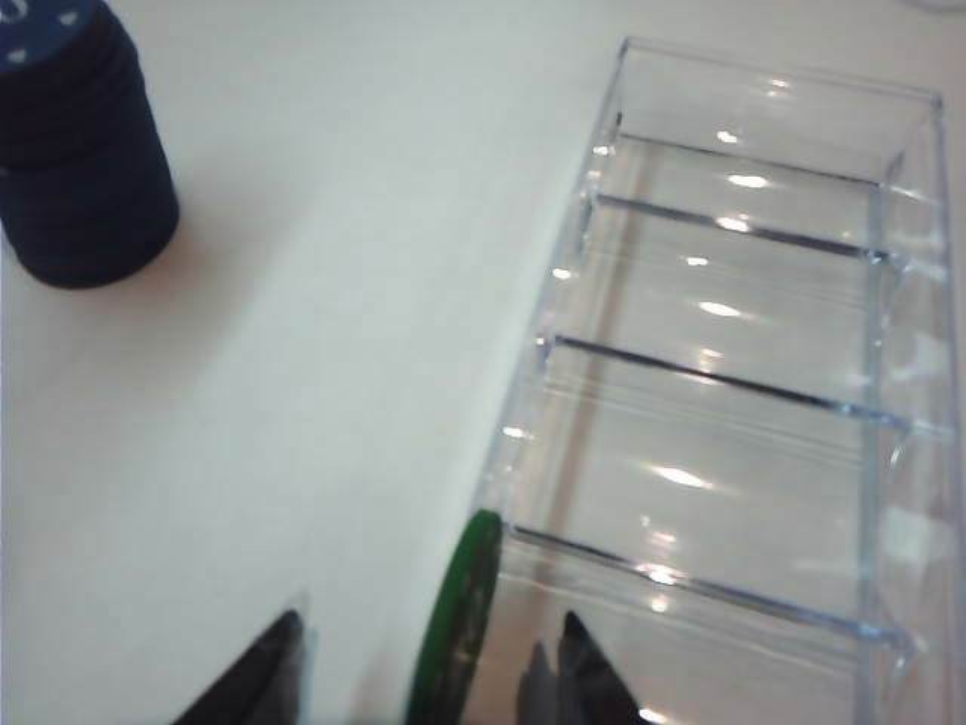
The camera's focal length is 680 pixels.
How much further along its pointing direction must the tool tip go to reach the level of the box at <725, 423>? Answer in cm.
5.6
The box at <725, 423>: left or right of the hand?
right
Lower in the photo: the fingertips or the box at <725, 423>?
the fingertips
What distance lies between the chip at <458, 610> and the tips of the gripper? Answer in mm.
9
